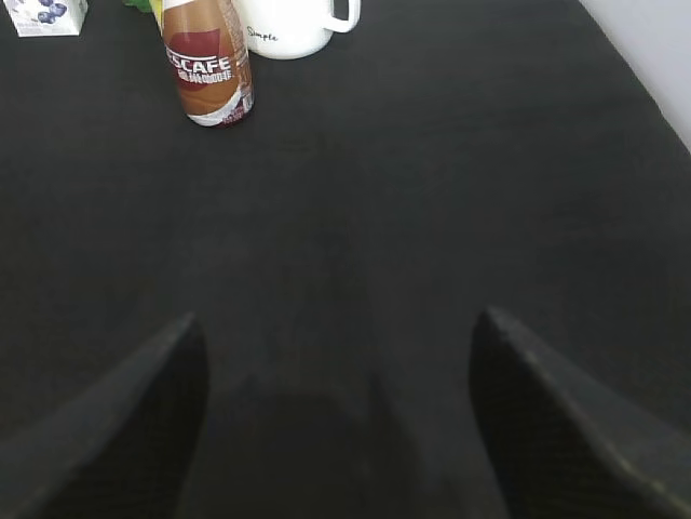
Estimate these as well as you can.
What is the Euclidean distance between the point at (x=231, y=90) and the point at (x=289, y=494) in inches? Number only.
10.1
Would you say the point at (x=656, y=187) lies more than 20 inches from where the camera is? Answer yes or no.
No
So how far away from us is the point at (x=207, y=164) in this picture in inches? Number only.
14.6
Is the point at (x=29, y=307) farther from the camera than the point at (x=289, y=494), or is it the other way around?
point at (x=29, y=307)
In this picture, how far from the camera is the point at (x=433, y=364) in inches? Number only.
11.3
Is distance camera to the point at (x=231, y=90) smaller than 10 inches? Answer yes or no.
No
